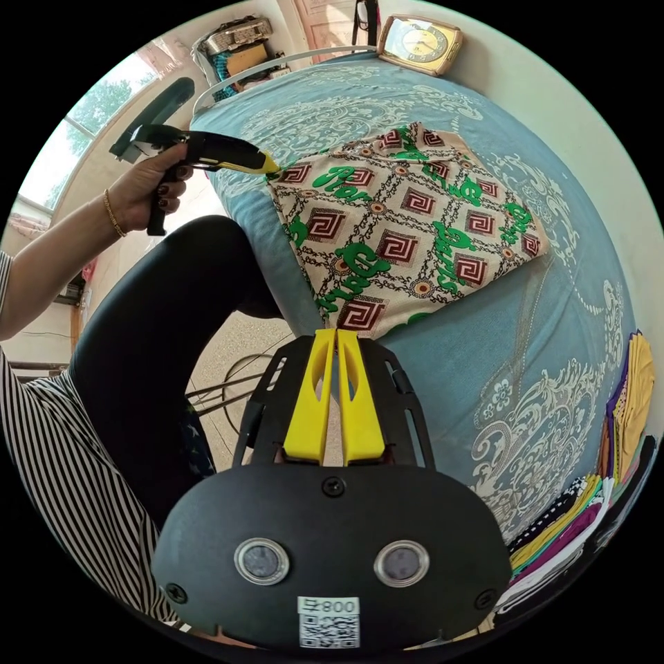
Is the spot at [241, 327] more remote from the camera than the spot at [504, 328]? Yep
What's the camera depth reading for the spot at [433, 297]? The depth is 0.262 m.
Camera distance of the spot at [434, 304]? 0.264 m, roughly.
